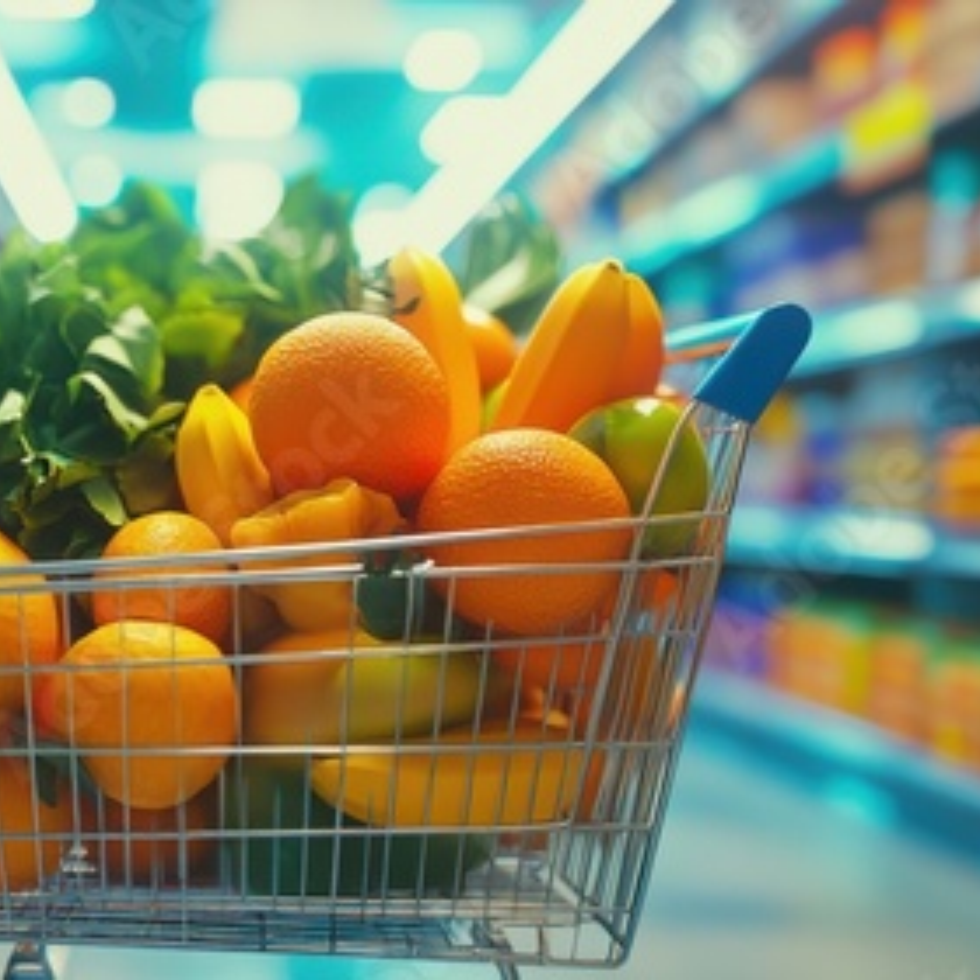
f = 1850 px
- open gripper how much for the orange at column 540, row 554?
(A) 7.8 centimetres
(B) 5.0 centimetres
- (A) 7.8 centimetres
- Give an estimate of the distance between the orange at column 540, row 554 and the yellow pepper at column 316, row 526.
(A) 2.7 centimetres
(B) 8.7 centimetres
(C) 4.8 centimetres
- (B) 8.7 centimetres
